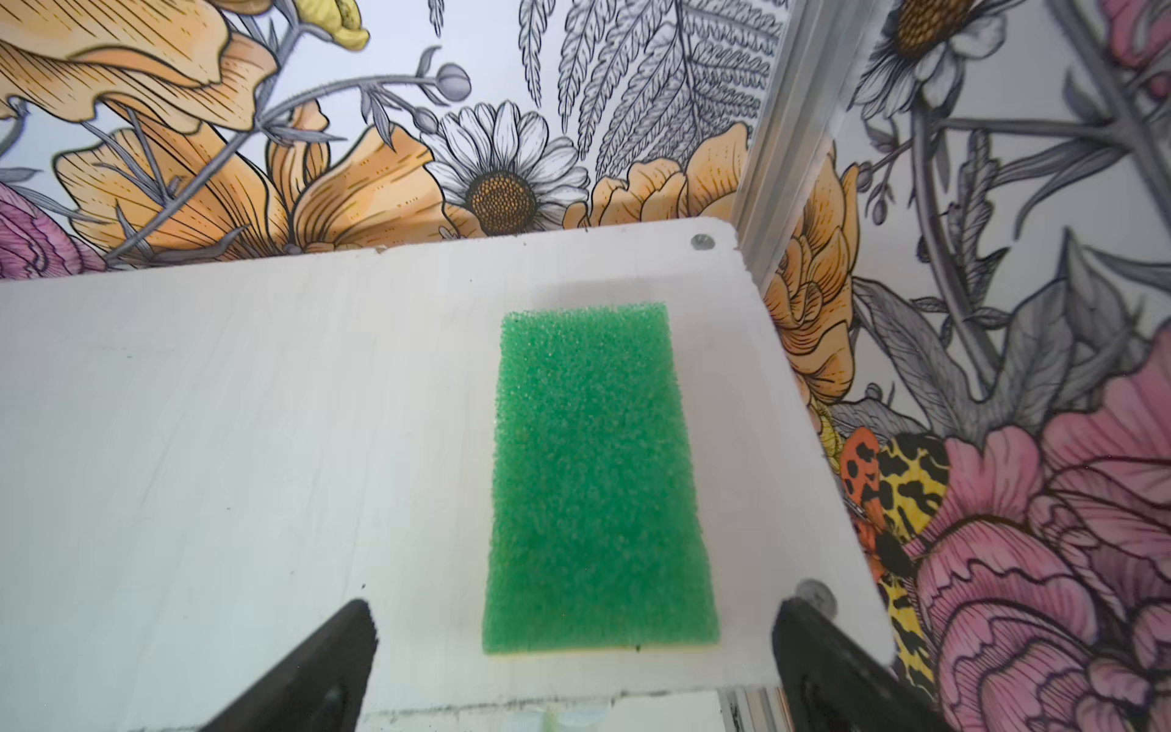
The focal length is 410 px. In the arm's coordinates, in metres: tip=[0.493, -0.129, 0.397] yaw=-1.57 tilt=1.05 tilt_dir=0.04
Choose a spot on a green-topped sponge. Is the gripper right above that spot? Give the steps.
Green-topped sponge: pixel (600, 482)
Going straight down, the gripper lands at: (581, 625)
Offset right in the picture ~ 0.006 m
Offset up in the picture ~ 0.036 m
Picture right, in the arm's axes = (cos(yaw), sin(yaw)) = (cos(-1.57), sin(-1.57)) = (0.001, -1.000)
Picture up, in the arm's axes = (-sin(yaw), cos(yaw)) = (1.000, 0.001)
Move = offset right * picture right + offset up * picture up = 0.006 * (0.001, -1.000) + 0.036 * (1.000, 0.001) = (0.036, -0.006) m
New position = tip + move = (0.493, -0.129) + (0.036, -0.006) = (0.529, -0.135) m
Distance to move = sqrt(0.036**2 + (-0.006)**2) = 0.036 m
Lined up (within 0.02 m)? 0.036 >= 0.02, so no
